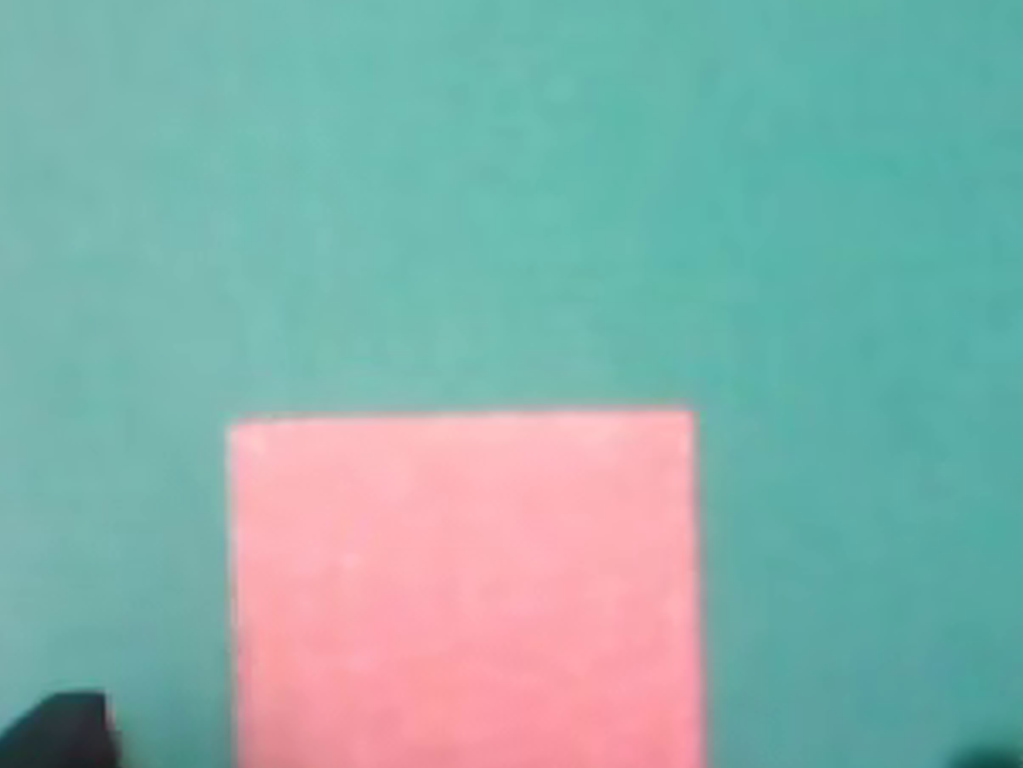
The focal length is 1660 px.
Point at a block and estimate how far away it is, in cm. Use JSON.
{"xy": [460, 589], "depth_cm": 10.7}
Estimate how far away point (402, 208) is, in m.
0.135
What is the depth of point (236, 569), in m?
0.106
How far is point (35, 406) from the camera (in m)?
0.132
